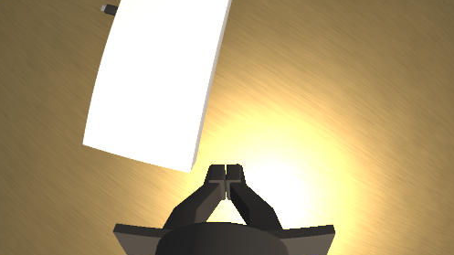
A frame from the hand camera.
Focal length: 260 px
What's the fingertip-to-target distance if the target is the box at (162,58) (meters)? Just the number. Answer: 0.114
In the tool frame, what is the left/right and up/down move toward the plug at (110,9) (meters)? Just the number. Use signs: + is right and down. Answer: [-0.149, -0.079]
In the wrist camera, up or down from the end effector centerline, how far is the surface at (167,99) (meters)? Just the number. Use signs: + is down. Answer: -0.013
